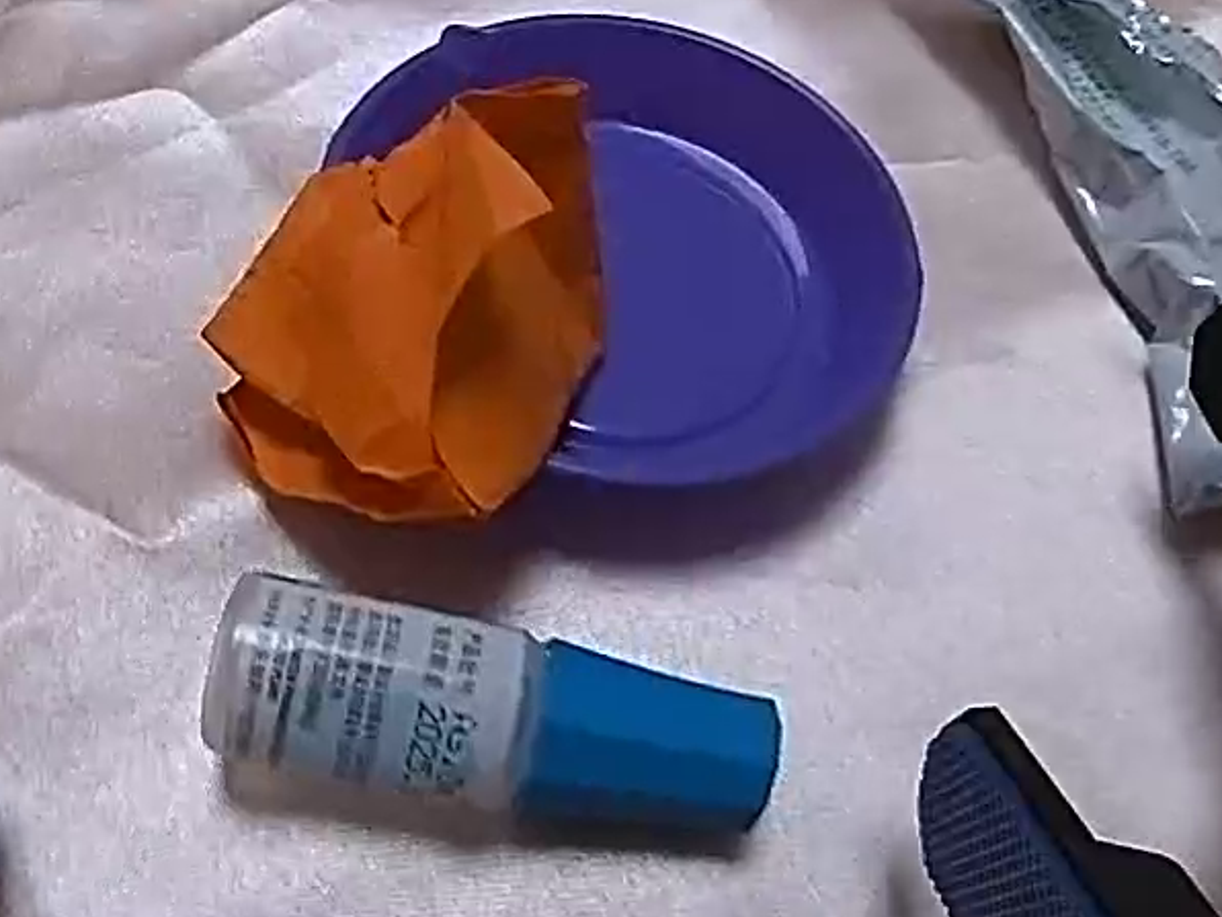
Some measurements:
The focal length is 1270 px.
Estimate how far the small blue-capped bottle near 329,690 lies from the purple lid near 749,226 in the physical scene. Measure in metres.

0.094

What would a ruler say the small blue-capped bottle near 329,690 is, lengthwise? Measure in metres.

0.057

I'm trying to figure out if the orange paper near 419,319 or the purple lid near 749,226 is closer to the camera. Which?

orange paper

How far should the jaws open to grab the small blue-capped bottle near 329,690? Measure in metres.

0.018

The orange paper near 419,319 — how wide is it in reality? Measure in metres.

0.045

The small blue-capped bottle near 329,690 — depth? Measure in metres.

0.116

